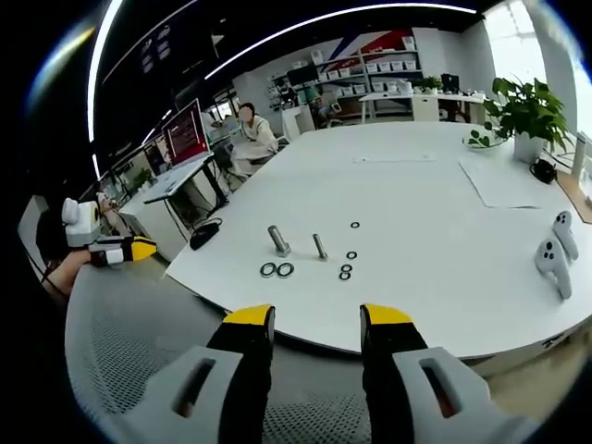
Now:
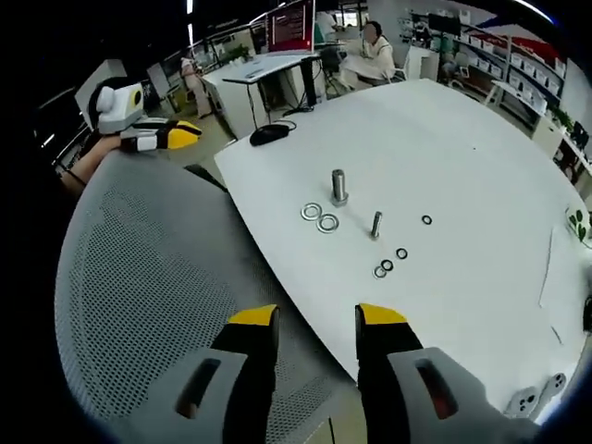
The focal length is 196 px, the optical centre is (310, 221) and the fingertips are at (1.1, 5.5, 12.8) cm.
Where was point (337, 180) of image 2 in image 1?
[274, 234]
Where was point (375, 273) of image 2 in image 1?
[341, 278]
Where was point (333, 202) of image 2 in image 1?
[280, 254]
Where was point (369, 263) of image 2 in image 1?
[331, 275]
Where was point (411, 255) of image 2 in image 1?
[359, 253]
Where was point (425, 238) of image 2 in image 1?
[362, 235]
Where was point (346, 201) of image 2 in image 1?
[289, 248]
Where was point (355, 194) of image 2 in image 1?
[293, 241]
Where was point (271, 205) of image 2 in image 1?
[234, 282]
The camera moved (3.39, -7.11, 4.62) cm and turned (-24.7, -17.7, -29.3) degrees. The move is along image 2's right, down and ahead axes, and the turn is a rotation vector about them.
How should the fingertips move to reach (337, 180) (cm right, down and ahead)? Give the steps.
In image 1: (274, 234)
Lens distortion: small
Without the rotation = (274, 234) rotated by (24.7, 17.7, 29.3) degrees = (354, 144)
Disparity in y = 144 - 180 = -36 px
Pixels from centre = 144 - 221 = -77 px
Depth = (focal length * move down - pixels from centre * move ahead) / disparity = (196 * (-7.11) - (-77) * 4.62) / (-36) = (-1393.56 - (-355.74)) / (-36) = -1037.82 / (-36) = 28.8 cm
Right of the camera = (x - centre x) * depth / focal length = (337 - 310) * 28.8 / 196 = 4.0 cm
Down from the camera = (y - centre y) * depth / focal length = (180 - 221) * 28.8 / 196 = -6.0 cm
Offset = (right, down, depth) - fingertips = (4.0, -6.0, 28.8) - (1.1, 5.5, 12.8) = (2.9, -11.5, 16.0) cm
Between the fingers? no
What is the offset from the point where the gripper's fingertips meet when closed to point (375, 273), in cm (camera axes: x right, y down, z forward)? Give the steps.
In image 1: (341, 278)
Lens distortion: small
Without the rotation = (341, 278) rotated by (24.7, 17.7, 29.3) degrees = (391, 220)
Disparity in y = 220 - 273 = -53 px
Pixels from centre = 220 - 221 = -1 px
Depth = (focal length * move down - pixels from centre * move ahead) / disparity = (196 * (-7.11) - (-1) * 4.62) / (-53) = (-1393.56 - (-4.62)) / (-53) = -1388.94 / (-53) = 26.2 cm
Right of the camera ≈ 9.4 cm
Down from the camera ≈ 7.5 cm
Offset = (right, down, depth) - fingertips = (9.4, 7.5, 26.2) - (1.1, 5.5, 12.8) = (8.3, 2.0, 13.4) cm
Between the fingers? no
